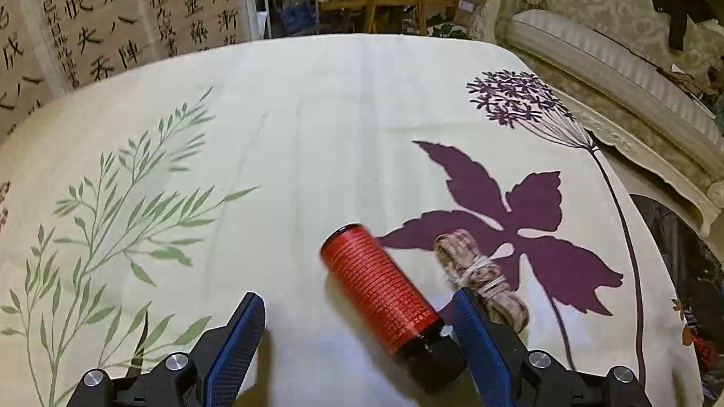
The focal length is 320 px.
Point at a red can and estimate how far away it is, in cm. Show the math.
Location: (397, 313)
Edges: (368, 326), (416, 288)
Size in the image = sqrt((416 - 368)**2 + (326 - 288)**2) = 61 px
Real size ~ 2.2 cm
Distance from the camera = focal length * real size / size in the image = 320 * 2.2 / 61 = 11.5 cm
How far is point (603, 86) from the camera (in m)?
0.974
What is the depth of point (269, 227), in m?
0.154
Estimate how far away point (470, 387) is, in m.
0.105
